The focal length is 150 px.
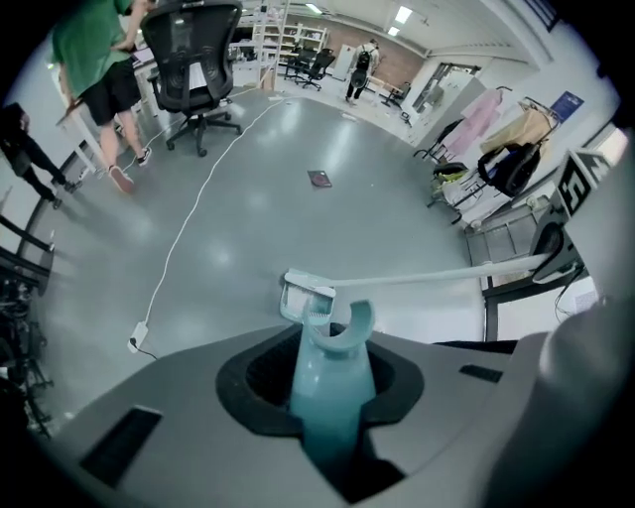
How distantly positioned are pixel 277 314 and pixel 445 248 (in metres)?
1.583

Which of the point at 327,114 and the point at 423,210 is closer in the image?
the point at 423,210

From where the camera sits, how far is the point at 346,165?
1214 mm

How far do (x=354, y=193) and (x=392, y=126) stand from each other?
4.111 metres

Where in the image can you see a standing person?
[100,61]

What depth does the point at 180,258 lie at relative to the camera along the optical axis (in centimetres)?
64.1

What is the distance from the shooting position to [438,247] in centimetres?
117.7

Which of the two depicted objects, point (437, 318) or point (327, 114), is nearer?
point (437, 318)

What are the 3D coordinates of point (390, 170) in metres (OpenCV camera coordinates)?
(0.774, -0.883, 1.398)

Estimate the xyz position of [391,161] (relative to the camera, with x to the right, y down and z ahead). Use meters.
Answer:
(0.853, -1.065, 1.488)

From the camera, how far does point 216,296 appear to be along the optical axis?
0.638m

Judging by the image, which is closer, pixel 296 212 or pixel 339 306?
pixel 339 306

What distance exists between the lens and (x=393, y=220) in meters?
1.115

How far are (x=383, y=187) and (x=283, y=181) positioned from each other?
0.886 metres

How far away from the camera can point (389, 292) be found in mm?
882

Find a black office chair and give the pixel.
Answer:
[196,59]

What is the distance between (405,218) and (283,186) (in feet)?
3.353

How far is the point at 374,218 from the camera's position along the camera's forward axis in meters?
1.062

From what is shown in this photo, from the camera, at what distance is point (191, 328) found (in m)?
0.551
